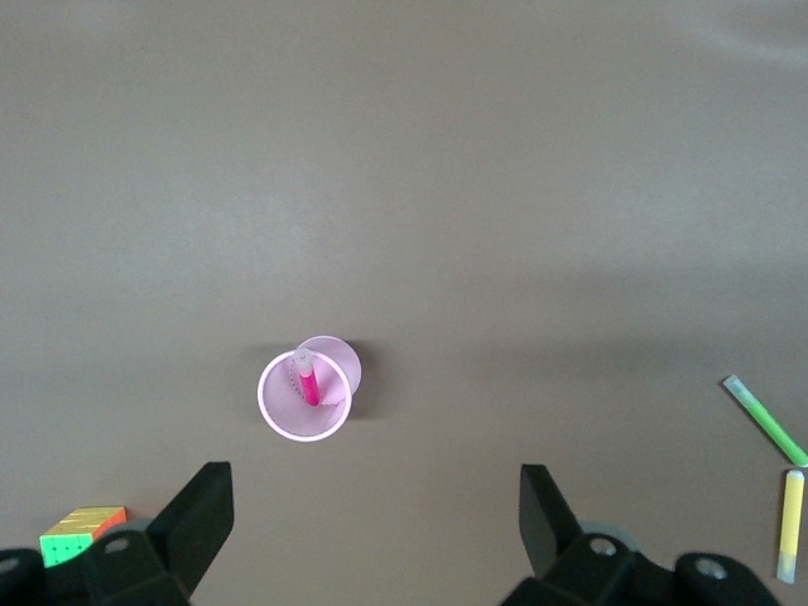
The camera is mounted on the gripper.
How far away along the pointing direction is the pink marker at pixel column 308, row 381 from the gripper fingertips? Answer: Approximately 0.322 m.
Relative to my gripper, is the pink marker at pixel column 308, row 381 on the left or the right? Answer: Left.
what sideways move puts the gripper in line with the pink cup at pixel column 303, row 422? Answer: Left 0.098 m.
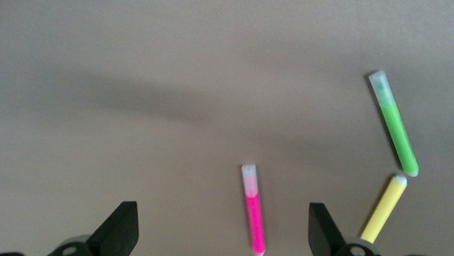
How far away along the pointing direction is the pink marker at pixel column 254, row 211 from the gripper fingertips? Answer: Approximately 0.175 m.
Relative to my gripper, is the pink marker at pixel column 254, row 211 on the left or the right? Answer: Right.
